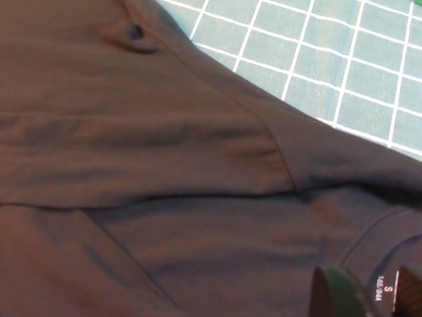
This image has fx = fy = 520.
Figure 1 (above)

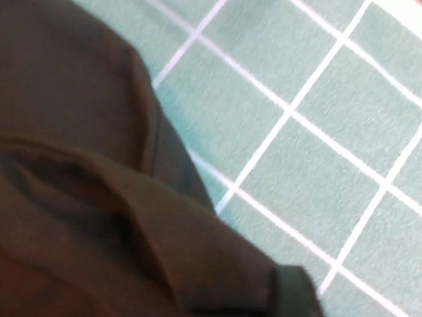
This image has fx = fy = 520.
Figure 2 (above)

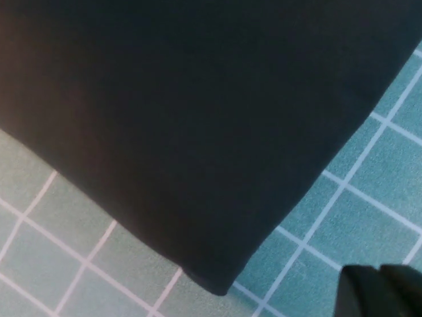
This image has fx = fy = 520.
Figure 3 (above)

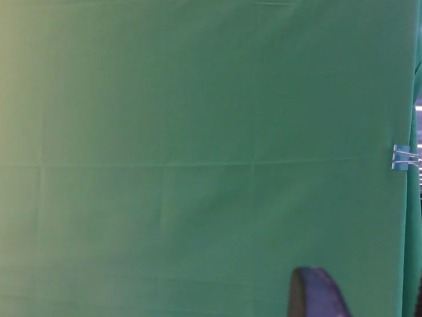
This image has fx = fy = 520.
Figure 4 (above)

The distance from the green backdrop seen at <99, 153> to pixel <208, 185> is 0.165 m.
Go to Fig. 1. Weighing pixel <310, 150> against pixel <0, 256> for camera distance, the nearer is pixel <0, 256>.
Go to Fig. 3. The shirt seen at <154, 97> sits 0.287 m from the camera.
